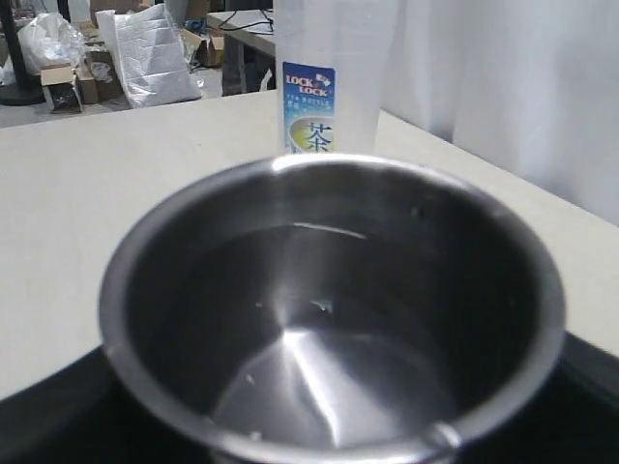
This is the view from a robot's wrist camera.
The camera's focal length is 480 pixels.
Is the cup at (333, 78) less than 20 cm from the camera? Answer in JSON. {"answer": false}
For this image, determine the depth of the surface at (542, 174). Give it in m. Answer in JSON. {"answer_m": 0.451}
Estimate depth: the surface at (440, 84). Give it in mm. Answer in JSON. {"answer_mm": 524}
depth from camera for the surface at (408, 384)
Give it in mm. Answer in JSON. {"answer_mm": 129}
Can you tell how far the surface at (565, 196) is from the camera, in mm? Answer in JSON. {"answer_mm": 438}
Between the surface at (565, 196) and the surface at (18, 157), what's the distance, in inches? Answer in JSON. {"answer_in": 20.2}
